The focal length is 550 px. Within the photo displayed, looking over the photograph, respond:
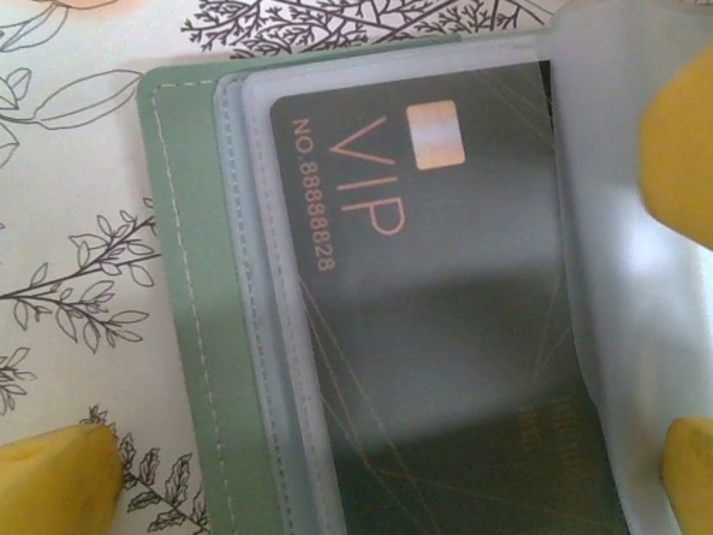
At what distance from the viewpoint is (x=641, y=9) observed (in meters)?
0.088

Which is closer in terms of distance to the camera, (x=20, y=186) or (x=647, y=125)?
(x=647, y=125)

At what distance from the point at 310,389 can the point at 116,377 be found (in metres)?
0.036

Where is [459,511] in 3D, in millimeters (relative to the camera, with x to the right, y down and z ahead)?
(17, 40, 91)

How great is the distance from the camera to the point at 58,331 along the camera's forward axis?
0.100 m

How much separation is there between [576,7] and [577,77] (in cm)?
1.4

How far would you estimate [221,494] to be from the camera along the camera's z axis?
0.093 metres

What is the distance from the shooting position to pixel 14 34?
10.2 centimetres

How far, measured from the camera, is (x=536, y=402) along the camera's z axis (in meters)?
0.092

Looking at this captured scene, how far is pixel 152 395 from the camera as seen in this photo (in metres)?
0.100

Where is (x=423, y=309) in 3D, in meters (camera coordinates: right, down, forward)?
(0.011, 0.007, 0.091)

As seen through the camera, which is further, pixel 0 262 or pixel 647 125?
pixel 0 262

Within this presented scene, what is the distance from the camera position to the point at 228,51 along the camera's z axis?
0.337 feet

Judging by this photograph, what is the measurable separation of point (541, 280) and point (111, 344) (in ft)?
0.250

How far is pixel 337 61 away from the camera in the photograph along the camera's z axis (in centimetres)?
9.1

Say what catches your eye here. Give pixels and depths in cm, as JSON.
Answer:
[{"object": "card holder", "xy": [186, 329], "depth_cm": 9.4}]
